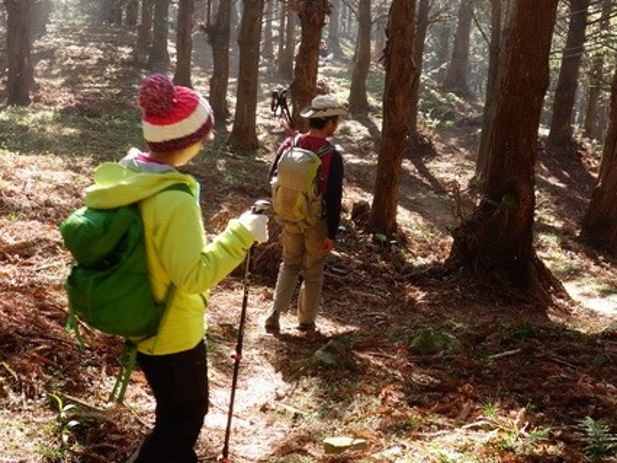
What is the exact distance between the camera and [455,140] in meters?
25.8

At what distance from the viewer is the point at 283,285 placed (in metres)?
6.85

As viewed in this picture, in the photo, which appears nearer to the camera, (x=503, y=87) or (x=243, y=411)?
(x=243, y=411)

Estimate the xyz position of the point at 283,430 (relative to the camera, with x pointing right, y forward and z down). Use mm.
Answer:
(-168, 4910, 1322)

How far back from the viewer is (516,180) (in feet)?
27.4

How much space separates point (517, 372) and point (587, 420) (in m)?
1.21

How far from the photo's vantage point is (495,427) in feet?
15.3

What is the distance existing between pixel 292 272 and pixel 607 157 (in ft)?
33.8

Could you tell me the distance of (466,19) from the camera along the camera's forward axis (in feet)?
113

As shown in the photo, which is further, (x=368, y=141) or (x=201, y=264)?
(x=368, y=141)

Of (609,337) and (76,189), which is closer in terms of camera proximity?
(609,337)

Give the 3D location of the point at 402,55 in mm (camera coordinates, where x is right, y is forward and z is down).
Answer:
(1394, 10327, -2603)

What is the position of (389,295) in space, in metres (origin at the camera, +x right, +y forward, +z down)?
(0.98, 8.74, 0.76)

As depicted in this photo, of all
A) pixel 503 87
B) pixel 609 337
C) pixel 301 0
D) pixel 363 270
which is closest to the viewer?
pixel 609 337

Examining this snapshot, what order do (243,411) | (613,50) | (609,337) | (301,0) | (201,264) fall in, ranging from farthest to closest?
(613,50) > (301,0) > (609,337) > (243,411) > (201,264)

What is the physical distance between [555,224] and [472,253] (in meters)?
8.59

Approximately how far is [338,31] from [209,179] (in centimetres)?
4760

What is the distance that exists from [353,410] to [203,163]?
37.1ft

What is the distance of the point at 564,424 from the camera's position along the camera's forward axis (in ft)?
15.4

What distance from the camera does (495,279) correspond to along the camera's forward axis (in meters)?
8.60

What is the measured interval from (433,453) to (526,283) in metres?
4.70

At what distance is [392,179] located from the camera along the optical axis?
36.3 feet

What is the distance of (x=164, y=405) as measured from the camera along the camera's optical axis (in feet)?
11.3
